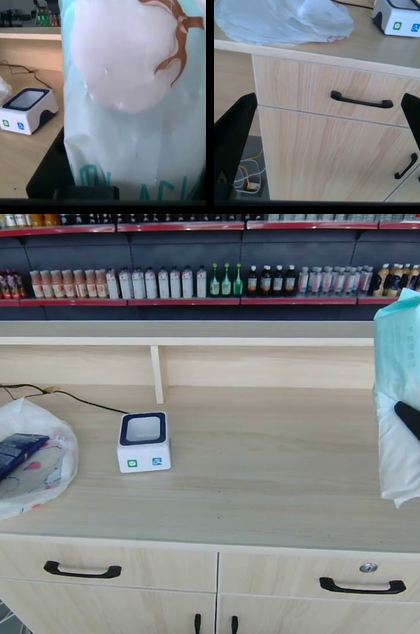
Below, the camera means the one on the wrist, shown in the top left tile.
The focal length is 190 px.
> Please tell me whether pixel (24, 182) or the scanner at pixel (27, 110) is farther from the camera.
scanner at pixel (27, 110)
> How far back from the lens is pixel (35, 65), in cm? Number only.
91.1
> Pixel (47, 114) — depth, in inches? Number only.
19.1
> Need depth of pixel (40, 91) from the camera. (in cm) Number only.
48.3
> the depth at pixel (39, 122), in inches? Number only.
18.3
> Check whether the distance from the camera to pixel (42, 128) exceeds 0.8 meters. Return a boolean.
false
